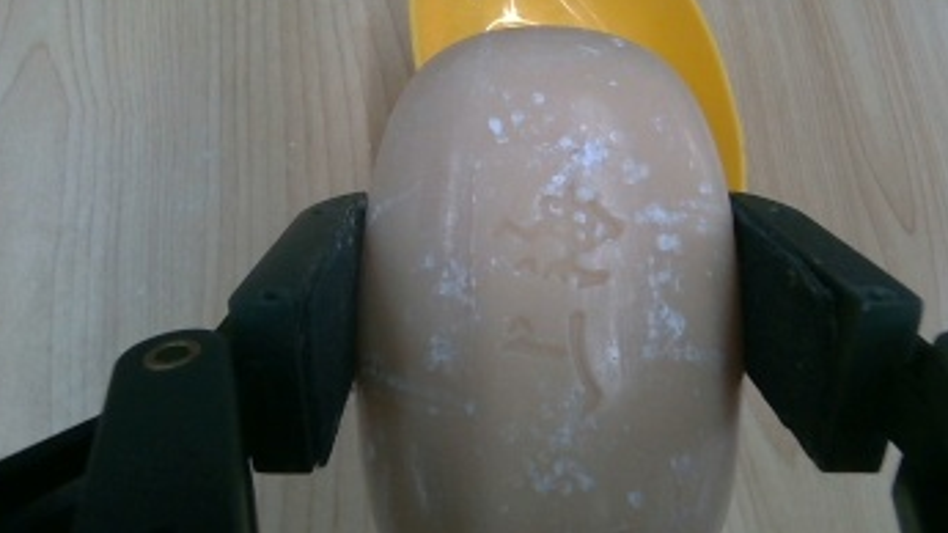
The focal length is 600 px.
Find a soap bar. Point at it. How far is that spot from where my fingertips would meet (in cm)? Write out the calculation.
Where the fingertips would meet: pixel (543, 240), depth ≈ 11.2 cm
Soap bar: pixel (548, 380), depth ≈ 6.7 cm
Forward = object depth - fingertip depth = 6.7 - 11.2 = -4.5 cm
Right of the fingertips ≈ -0.3 cm
Down from the fingertips ≈ 1.3 cm
Total distance = sqrt(forward^2 + right^2 + down^2) = sqrt((-4.5)^2 + (-0.3)^2 + 1.3^2) = 4.7 cm
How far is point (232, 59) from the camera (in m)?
0.193
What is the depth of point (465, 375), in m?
0.067
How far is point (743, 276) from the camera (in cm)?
8.0
